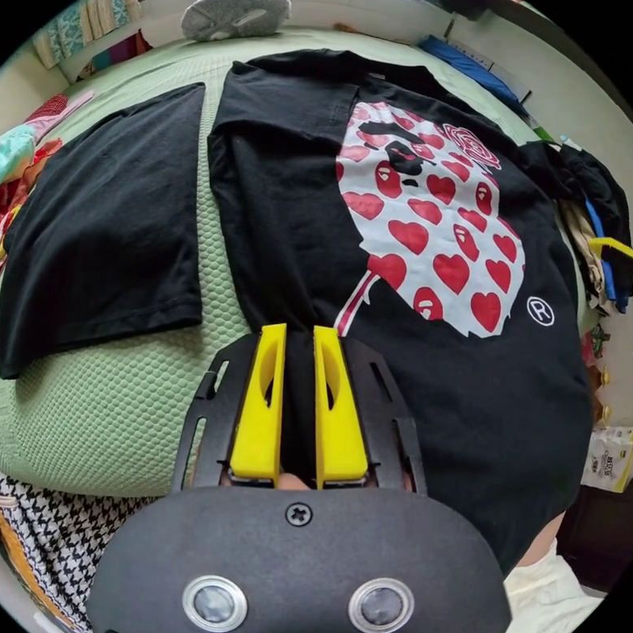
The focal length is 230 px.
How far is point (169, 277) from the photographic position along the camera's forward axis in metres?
0.153

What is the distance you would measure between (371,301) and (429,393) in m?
0.089

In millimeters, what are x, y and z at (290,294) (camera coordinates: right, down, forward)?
(-20, -17, 178)

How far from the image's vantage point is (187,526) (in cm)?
3.4

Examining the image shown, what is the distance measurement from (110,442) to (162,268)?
0.544 ft

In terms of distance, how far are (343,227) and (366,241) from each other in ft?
0.081

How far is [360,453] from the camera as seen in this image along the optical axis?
0.210ft

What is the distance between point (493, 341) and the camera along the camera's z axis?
0.610ft

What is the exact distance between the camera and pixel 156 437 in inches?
5.69

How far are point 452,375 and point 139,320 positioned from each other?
26.4 centimetres

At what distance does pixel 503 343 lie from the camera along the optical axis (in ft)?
0.604

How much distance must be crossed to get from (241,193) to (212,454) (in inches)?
8.16

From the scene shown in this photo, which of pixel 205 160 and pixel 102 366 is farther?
pixel 205 160

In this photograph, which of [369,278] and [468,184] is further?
[468,184]

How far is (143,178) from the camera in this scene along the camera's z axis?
0.154m

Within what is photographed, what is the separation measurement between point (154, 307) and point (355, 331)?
162 mm

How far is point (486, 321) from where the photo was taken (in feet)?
0.632

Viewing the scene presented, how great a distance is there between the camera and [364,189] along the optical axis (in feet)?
0.720

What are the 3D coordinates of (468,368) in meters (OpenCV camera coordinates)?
(0.136, 0.042, 0.172)

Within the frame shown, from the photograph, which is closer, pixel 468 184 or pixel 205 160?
pixel 205 160

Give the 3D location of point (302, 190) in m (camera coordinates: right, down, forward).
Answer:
(-0.012, -0.124, 0.206)
